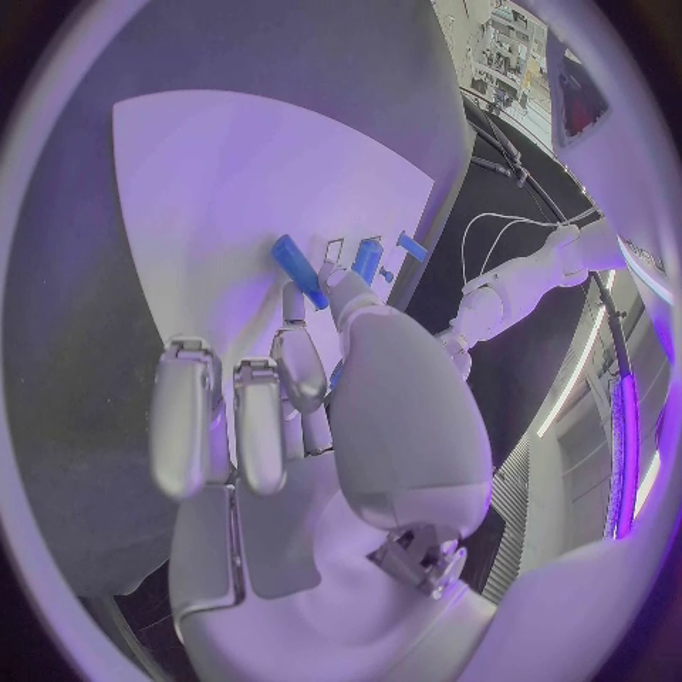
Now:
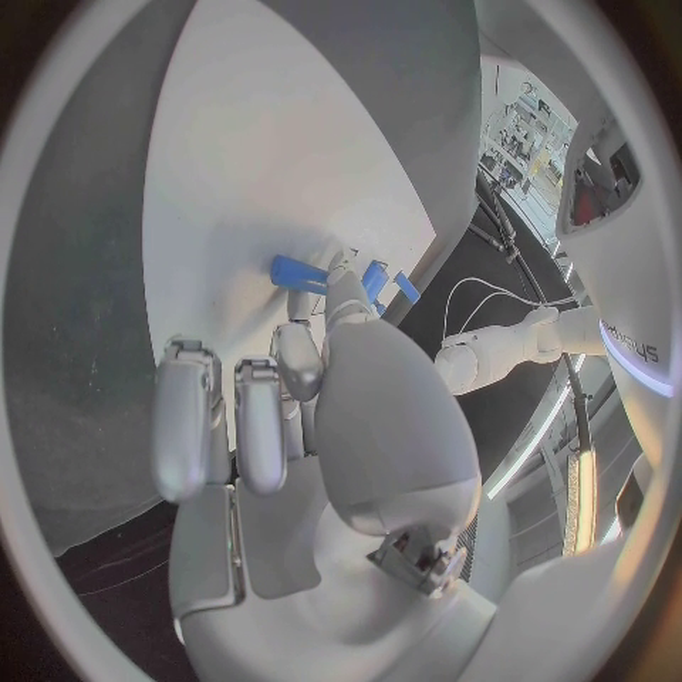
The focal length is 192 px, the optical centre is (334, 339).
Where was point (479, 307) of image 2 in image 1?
[497, 242]
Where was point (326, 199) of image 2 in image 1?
[299, 209]
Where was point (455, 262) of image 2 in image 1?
[464, 201]
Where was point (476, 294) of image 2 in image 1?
[491, 229]
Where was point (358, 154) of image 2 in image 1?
[318, 153]
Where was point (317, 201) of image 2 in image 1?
[291, 214]
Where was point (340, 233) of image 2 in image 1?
[324, 230]
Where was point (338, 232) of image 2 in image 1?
[322, 229]
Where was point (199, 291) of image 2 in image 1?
[212, 332]
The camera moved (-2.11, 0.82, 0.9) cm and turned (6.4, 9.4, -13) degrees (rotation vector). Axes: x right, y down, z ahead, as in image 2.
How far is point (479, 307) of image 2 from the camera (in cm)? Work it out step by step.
Same point in image 1: (497, 242)
Lens distortion: too large to triangulate
Depth by eye ≈ 58.0 cm
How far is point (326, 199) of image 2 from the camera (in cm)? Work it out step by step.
Same point in image 1: (299, 209)
Lens distortion: too large to triangulate
Depth by eye ≈ 10.3 cm
